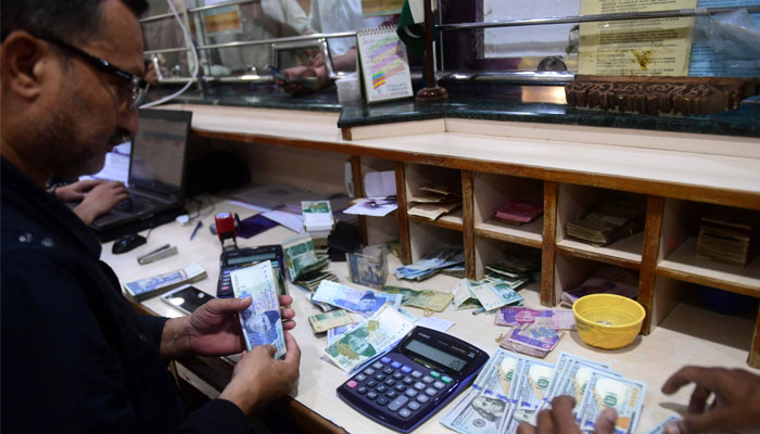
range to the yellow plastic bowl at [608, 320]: 1079 mm
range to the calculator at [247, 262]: 1376 mm
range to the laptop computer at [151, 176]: 1841 mm
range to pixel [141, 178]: 1878 mm
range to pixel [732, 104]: 1085 mm
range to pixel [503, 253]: 1303 mm
